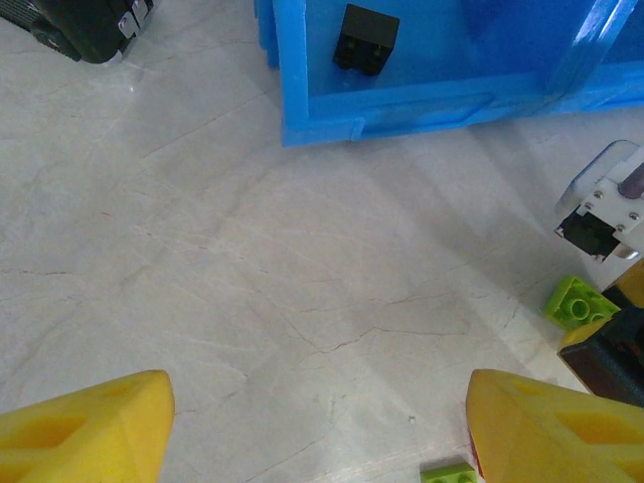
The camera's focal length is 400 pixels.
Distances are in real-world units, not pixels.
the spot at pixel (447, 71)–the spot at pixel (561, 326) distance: 18.2 cm.
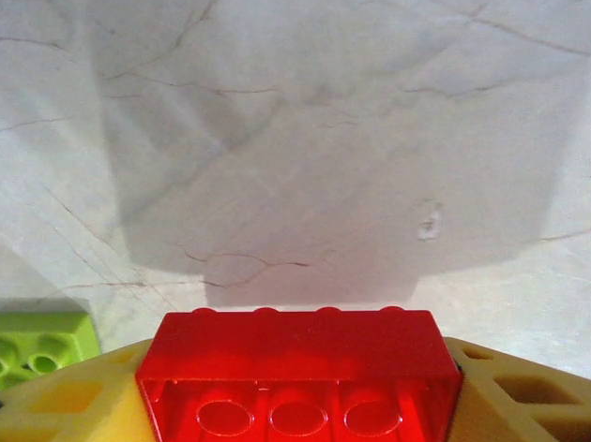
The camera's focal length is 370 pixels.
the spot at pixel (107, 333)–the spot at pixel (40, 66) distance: 8.2 cm.
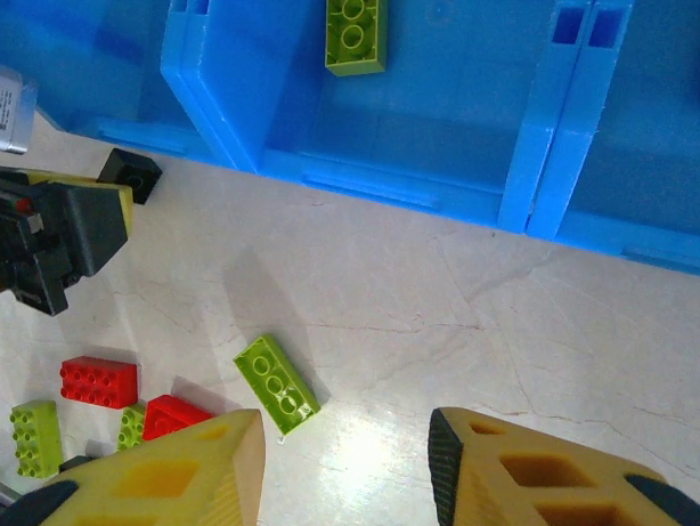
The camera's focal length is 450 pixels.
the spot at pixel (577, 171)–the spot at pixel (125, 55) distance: 31.6 cm.
